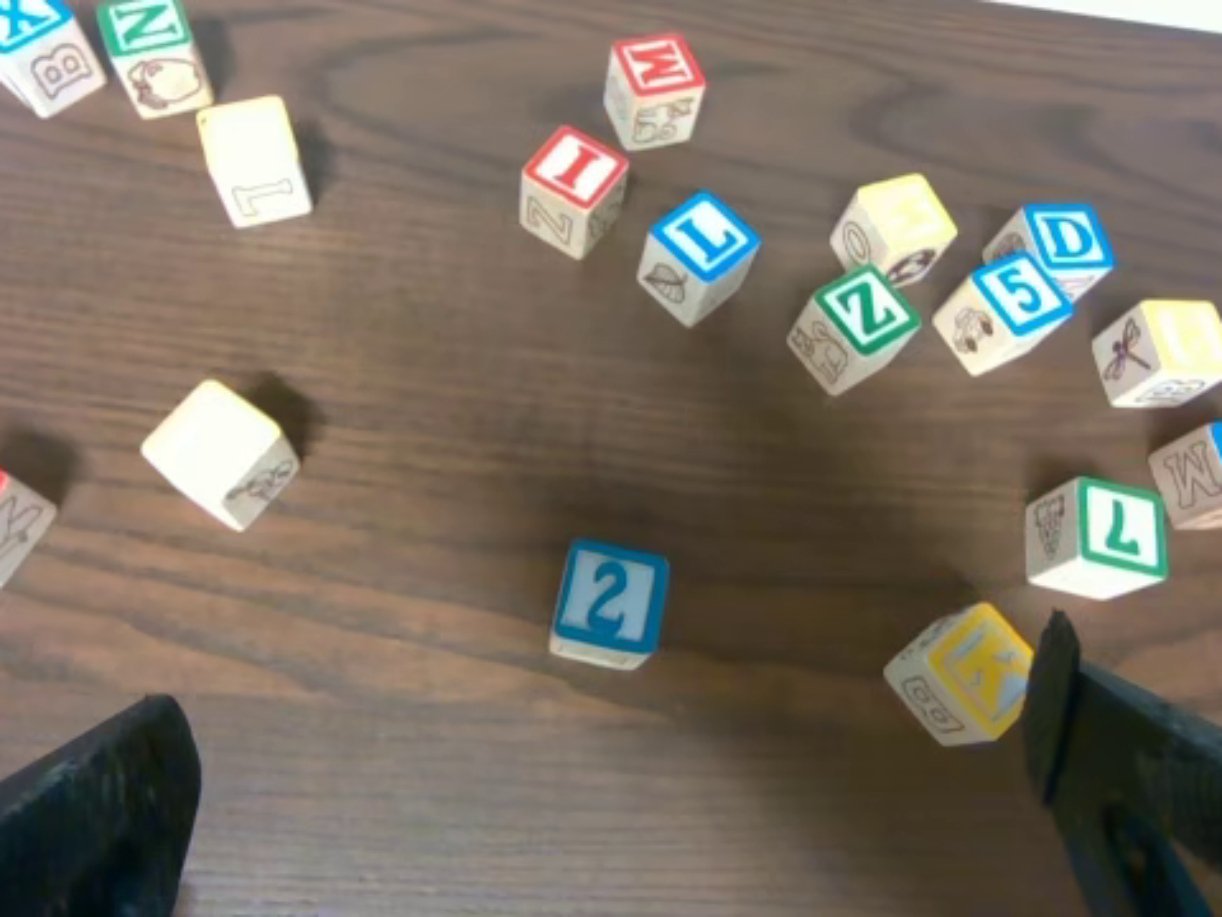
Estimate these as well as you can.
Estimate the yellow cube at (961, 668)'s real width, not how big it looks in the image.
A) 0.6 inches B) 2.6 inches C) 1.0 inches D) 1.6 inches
D)
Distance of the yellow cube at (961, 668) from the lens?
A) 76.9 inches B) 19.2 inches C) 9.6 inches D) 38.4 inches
C)
